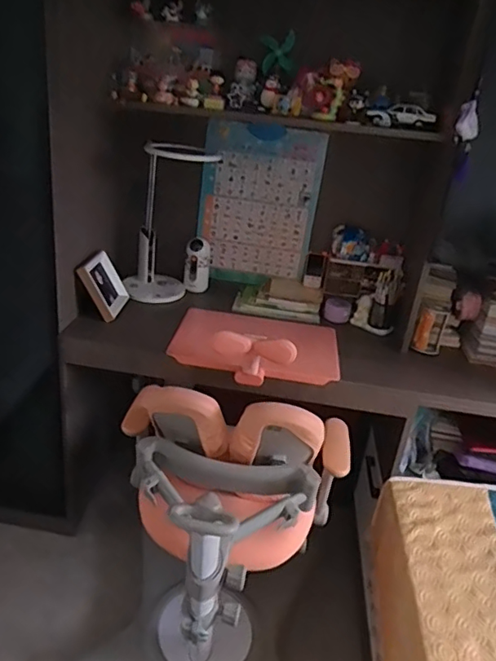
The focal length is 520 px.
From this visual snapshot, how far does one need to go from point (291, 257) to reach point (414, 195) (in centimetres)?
42.3

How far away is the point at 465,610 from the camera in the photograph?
112.3 cm

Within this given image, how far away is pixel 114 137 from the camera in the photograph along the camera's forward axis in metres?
1.44

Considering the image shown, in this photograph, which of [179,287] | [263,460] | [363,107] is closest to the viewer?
[263,460]

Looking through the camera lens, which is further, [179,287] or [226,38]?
[179,287]

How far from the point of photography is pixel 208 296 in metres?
1.75

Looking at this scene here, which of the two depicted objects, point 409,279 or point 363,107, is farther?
point 409,279

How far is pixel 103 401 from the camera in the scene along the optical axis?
5.026ft

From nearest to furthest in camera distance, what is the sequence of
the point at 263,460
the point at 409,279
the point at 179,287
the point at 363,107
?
the point at 263,460
the point at 363,107
the point at 409,279
the point at 179,287

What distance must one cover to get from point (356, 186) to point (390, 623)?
3.911ft

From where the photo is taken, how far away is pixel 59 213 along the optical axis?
1465 mm

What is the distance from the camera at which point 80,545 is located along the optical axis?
63.23 inches

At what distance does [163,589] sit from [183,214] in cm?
112.0

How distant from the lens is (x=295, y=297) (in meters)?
1.72

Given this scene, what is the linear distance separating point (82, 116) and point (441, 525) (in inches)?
53.99

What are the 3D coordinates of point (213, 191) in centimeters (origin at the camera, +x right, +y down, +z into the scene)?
(-11.4, -45.0, 169.1)

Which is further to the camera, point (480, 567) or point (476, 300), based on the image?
point (476, 300)

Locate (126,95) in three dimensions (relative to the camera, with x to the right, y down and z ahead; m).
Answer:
(-0.324, -0.628, 1.377)

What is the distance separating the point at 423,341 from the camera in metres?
1.54

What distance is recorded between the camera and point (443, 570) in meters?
1.21

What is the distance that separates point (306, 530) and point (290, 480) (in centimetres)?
17.2

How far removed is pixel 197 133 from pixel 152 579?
51.03 inches

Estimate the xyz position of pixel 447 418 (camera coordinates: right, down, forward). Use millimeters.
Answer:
(569, 251, 1535)
